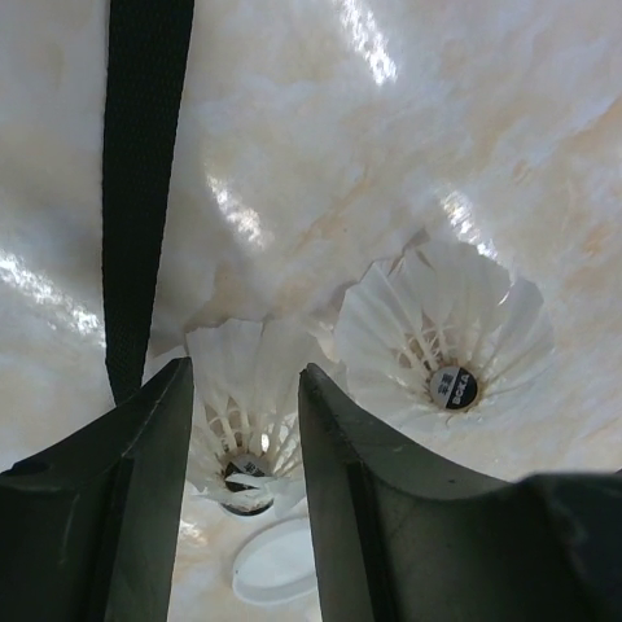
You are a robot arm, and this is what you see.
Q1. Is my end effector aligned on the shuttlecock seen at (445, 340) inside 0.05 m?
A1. No

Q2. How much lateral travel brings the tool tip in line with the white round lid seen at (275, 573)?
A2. 1.9 cm right

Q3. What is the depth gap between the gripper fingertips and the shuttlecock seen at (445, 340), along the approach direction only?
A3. Approx. 3.6 cm

